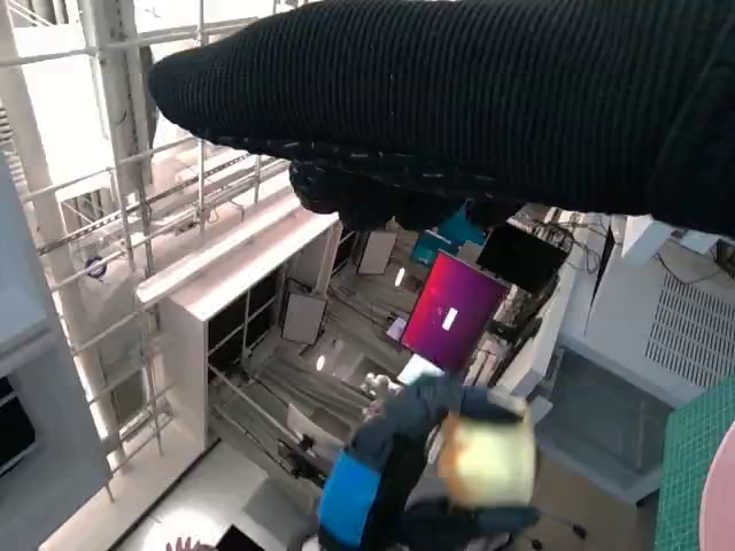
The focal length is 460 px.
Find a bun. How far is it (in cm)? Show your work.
Position in the image: (488, 460)
Endpoints: (484, 421), (488, 506)
Span in pixels = sqrt((488 - 484)^2 + (506 - 421)^2) = 85 px
Real span: about 4.8 cm
Distance from the camera = focal length * real span / span in pixels = 460 * 4.8 / 85 = 26.0 cm
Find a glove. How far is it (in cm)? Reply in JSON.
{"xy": [482, 109], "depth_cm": 7.7}
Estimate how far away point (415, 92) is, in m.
0.080
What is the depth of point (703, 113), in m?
0.063
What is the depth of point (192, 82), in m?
0.090
